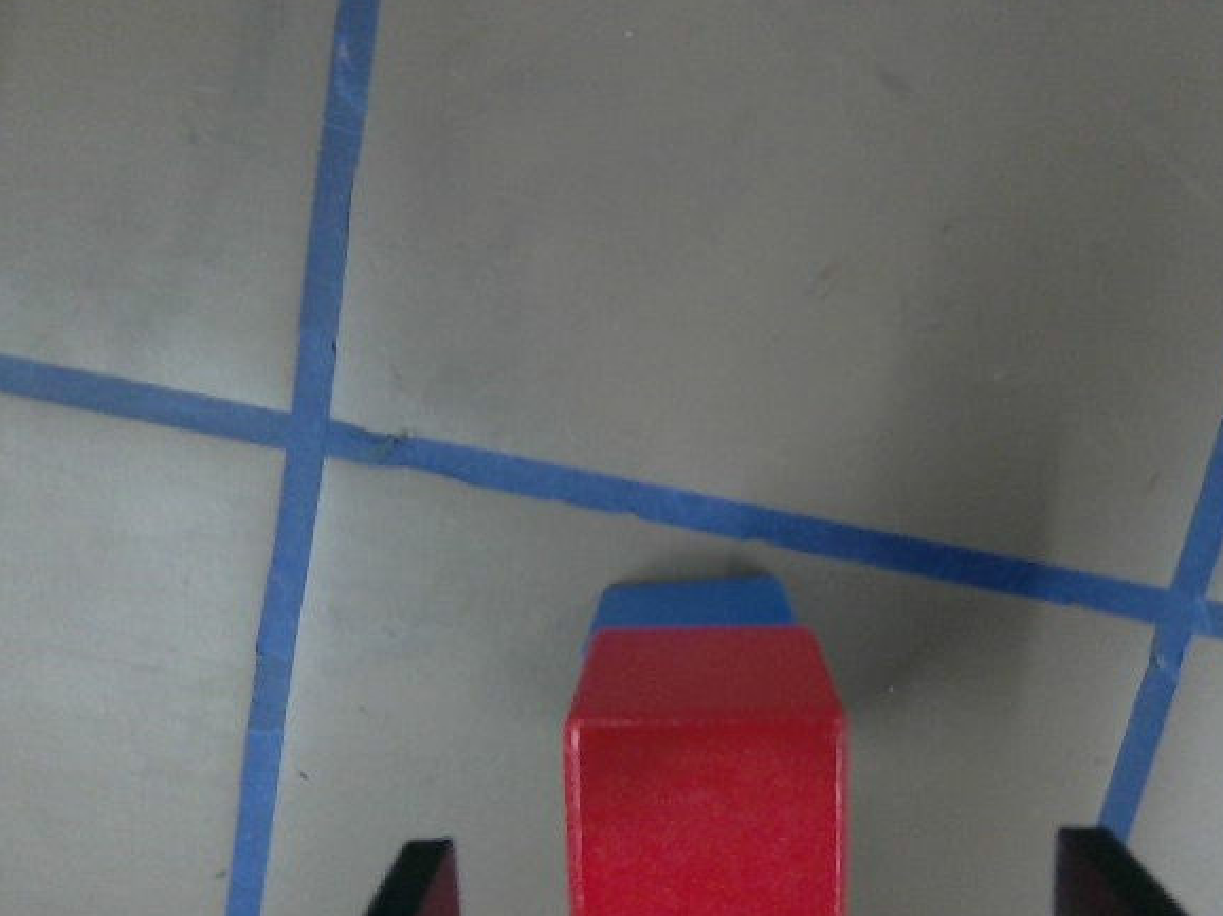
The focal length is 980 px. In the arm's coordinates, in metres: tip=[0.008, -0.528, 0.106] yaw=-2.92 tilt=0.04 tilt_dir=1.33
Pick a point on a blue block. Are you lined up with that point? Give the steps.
Blue block: pixel (741, 599)
Going straight down, the gripper lands at: (749, 843)
Gap right in the picture ≈ 0.003 m
Gap up in the picture ≈ 0.023 m
Picture right, in the arm's axes = (cos(yaw), sin(yaw)) = (cos(-2.92), sin(-2.92)) = (-0.976, -0.220)
Picture up, in the arm's axes = (-sin(yaw), cos(yaw)) = (0.220, -0.976)
Move = gap right * picture right + gap up * picture up = 0.003 * (-0.976, -0.220) + 0.023 * (0.220, -0.976) = (0.002, -0.023) m
Target = tip + move = (0.008, -0.528) + (0.002, -0.023) = (0.010, -0.551) m
Distance to move = sqrt(0.002^2 + (-0.023)^2) = 0.023 m
Lined up (within 0.02 m)? 0.023 >= 0.02, so no
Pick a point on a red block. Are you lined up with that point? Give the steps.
Red block: pixel (703, 733)
Going straight down, the gripper lands at: (749, 843)
Gap right in the picture ≈ -0.007 m
Gap up in the picture ≈ 0.019 m
Picture right, in the arm's axes = (cos(yaw), sin(yaw)) = (cos(-2.92), sin(-2.92)) = (-0.976, -0.220)
Picture up, in the arm's axes = (-sin(yaw), cos(yaw)) = (0.220, -0.976)
Move = gap right * picture right + gap up * picture up = -0.007 * (-0.976, -0.220) + 0.019 * (0.220, -0.976) = (0.011, -0.017) m
Target = tip + move = (0.008, -0.528) + (0.011, -0.017) = (0.019, -0.545) m
Distance to move = sqrt(0.011^2 + (-0.017)^2) = 0.02025 m
Lined up (within 0.02 m)? 0.02025 >= 0.02, so no
